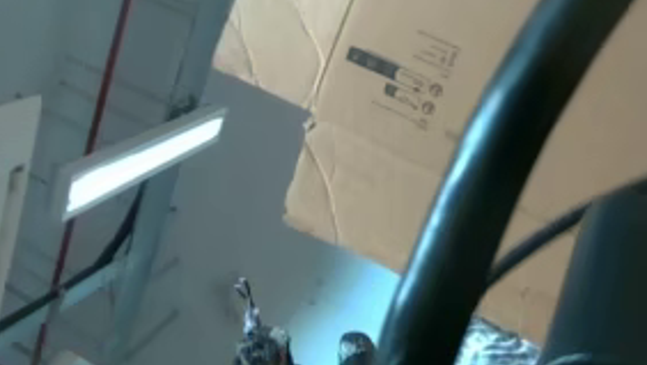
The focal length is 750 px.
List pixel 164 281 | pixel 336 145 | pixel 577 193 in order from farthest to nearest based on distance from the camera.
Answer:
pixel 164 281, pixel 336 145, pixel 577 193

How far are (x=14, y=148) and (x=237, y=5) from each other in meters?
1.826

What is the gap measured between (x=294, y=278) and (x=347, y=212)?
315.7cm

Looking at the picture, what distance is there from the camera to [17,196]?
2671 millimetres

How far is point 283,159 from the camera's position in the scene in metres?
3.926

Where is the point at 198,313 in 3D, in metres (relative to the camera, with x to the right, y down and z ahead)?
(-0.701, 0.722, 4.316)

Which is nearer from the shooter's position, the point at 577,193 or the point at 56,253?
the point at 577,193

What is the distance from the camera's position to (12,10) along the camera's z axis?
326.3 cm

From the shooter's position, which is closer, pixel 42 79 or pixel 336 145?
pixel 336 145

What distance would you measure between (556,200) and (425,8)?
279 mm

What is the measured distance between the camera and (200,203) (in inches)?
163.29

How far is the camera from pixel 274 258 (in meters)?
4.106

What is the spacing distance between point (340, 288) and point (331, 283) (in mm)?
55

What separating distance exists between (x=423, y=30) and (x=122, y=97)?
3.097 metres

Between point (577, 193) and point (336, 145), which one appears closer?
point (577, 193)

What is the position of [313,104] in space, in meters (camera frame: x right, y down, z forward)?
(-0.013, -0.103, 0.968)

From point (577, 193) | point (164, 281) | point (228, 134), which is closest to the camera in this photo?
point (577, 193)

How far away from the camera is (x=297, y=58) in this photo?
3.151 feet

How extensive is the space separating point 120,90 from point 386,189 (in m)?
3.058

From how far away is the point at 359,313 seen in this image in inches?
158.37

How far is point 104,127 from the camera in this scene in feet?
12.588

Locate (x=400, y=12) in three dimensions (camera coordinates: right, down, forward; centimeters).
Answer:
(9.6, -21.2, 91.3)

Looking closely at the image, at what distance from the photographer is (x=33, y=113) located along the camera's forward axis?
2.543 meters
